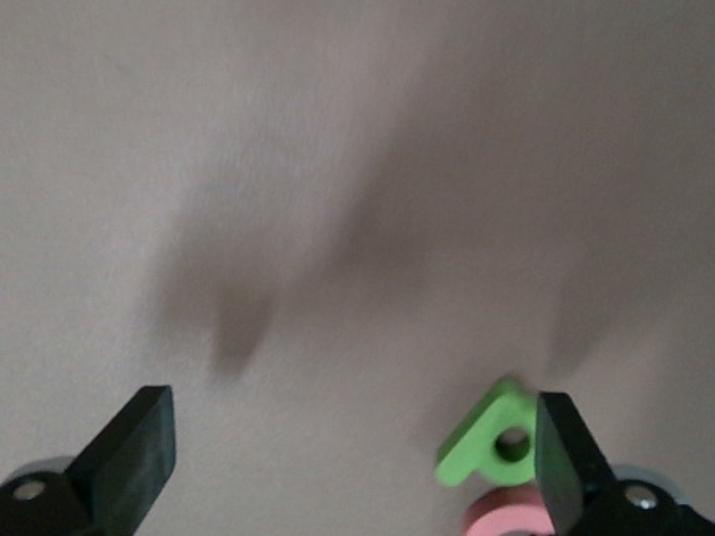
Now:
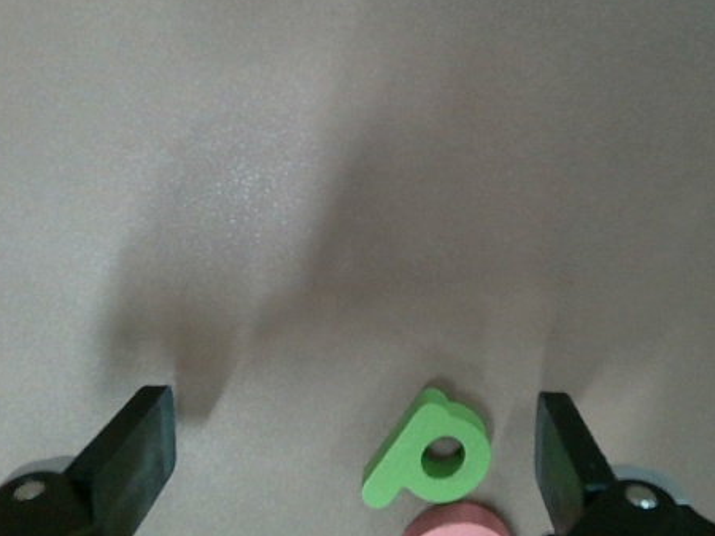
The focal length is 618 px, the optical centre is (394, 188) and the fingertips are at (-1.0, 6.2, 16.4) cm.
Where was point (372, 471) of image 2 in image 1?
[447, 454]
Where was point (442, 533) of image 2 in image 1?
[504, 513]
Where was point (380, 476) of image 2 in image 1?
[454, 458]
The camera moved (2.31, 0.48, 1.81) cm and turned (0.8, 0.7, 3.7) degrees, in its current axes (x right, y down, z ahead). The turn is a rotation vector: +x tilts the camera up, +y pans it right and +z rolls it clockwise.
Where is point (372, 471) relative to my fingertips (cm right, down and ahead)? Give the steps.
Match in image 1: (447, 454)
Lens distortion: small
Without the rotation = (447, 454) rotated by (-0.8, -0.7, -3.7) degrees = (457, 460)
Shift in x = 457 - 372 = 85 px
Pixels from centre = 457 - 394 = 63 px
Depth = (focal length * move right - pixels from centre * move ahead) / shift = (618 * 2.31 - 63 * 1.81) / 85 = (1427.58 - 114.03) / 85 = 1313.55 / 85 = 15.5 cm
Right of the camera = (x - centre x) * depth / focal length = (372 - 394) * 15.5 / 618 = -0.6 cm
Down from the camera = (y - centre y) * depth / focal length = (471 - 188) * 15.5 / 618 = 7.1 cm
From the fingertips = (right, down, depth) - fingertips = (-0.6, 7.1, 15.5) - (-1.0, 6.2, 16.4) = (0.4, 0.9, -0.9) cm
If I closed now, would that point be between the fingertips? yes
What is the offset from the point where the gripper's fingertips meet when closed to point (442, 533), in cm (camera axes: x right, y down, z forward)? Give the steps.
Match in image 1: (504, 513)
Lens distortion: small
Without the rotation = (504, 513) rotated by (-0.8, -0.7, -3.7) degrees = (518, 516)
Shift in x = 518 - 442 = 76 px
Pixels from centre = 518 - 394 = 124 px
Depth = (focal length * move right - pixels from centre * move ahead) / shift = (618 * 2.31 - 124 * 1.81) / 76 = (1427.58 - 224.44) / 76 = 1203.14 / 76 = 15.8 cm
Right of the camera = (x - centre x) * depth / focal length = (442 - 394) * 15.8 / 618 = 1.2 cm
Down from the camera = (y - centre y) * depth / focal length = (533 - 188) * 15.8 / 618 = 8.8 cm
From the fingertips = (right, down, depth) - fingertips = (1.2, 8.8, 15.8) - (-1.0, 6.2, 16.4) = (2.2, 2.6, -0.6) cm
If I closed now, would that point be between the fingertips? no
